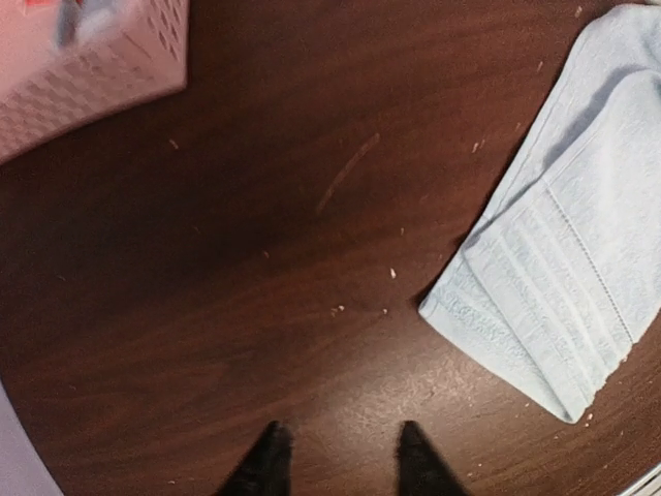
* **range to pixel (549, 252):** 186 millimeters
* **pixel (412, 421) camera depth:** 196 millimeters
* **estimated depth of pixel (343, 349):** 194 millimeters
